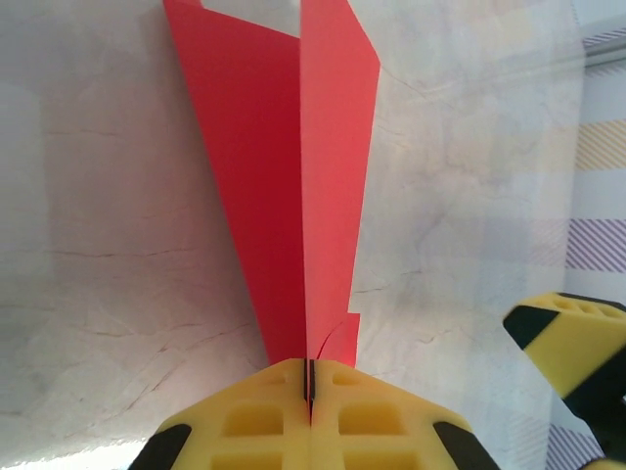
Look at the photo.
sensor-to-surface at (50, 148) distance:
10 centimetres
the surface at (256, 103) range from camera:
13 centimetres
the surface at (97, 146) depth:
11 centimetres
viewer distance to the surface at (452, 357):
30 centimetres
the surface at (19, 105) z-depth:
9 centimetres
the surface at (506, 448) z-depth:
42 centimetres
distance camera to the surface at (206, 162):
13 centimetres
